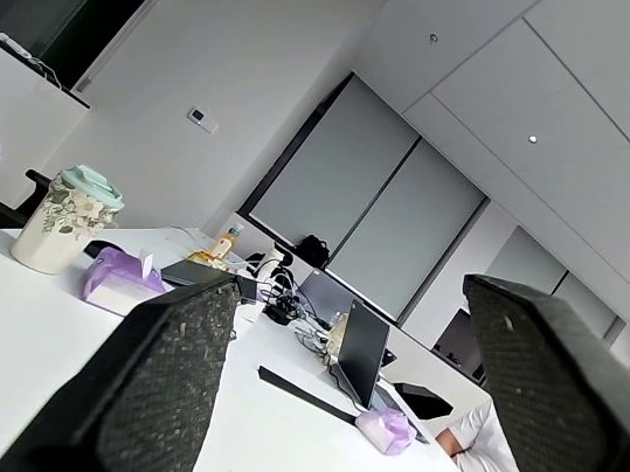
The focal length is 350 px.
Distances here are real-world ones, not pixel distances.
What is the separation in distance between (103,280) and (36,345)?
0.16 m

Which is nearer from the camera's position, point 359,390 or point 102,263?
point 102,263

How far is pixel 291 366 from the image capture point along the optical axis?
33.38 inches

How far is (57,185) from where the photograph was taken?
0.52 metres

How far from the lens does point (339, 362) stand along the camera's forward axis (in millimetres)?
1154

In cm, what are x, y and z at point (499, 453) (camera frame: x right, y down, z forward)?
(63.0, 74.5, 112.0)

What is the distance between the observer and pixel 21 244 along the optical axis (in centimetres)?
51.4

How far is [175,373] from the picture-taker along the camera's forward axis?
69 millimetres

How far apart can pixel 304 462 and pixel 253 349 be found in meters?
0.33

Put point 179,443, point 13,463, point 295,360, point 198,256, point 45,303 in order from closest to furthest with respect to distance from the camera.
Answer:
1. point 13,463
2. point 179,443
3. point 45,303
4. point 295,360
5. point 198,256

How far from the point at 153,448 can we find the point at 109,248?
2.100 feet

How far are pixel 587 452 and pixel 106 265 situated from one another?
607 millimetres

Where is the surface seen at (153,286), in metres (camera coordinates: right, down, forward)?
(-0.249, 0.080, 0.571)

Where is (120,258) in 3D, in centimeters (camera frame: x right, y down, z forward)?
(-30.7, 3.8, 59.4)

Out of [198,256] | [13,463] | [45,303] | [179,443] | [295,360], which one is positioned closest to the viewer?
[13,463]

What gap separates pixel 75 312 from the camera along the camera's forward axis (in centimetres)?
48.3

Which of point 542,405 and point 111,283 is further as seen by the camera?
point 111,283

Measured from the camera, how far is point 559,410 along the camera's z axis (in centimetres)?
5.6

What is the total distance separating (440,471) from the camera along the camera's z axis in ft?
2.69

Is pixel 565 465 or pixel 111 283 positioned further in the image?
pixel 111 283

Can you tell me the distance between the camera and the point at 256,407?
0.54m

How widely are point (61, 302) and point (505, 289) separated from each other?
55.7cm

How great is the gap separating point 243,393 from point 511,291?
56.6 centimetres
